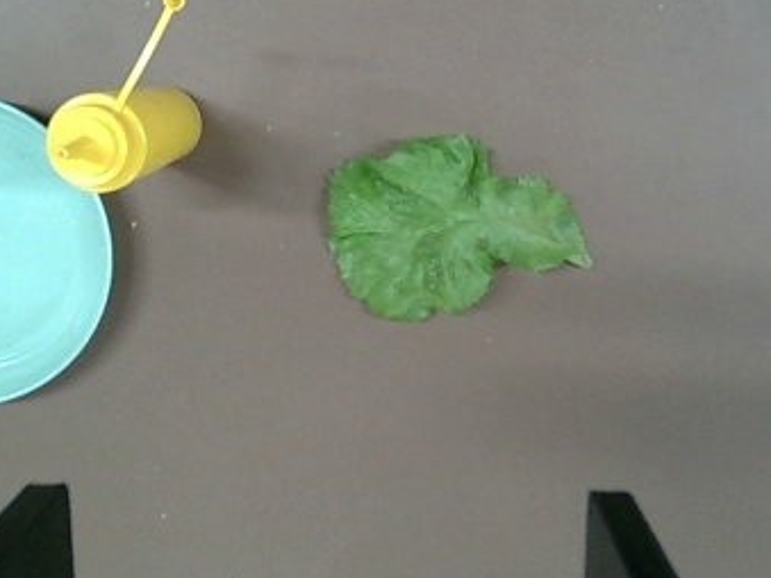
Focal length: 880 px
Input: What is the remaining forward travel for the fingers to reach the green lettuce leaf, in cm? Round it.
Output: 39 cm
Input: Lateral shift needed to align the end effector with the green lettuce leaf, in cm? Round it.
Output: Right 3 cm
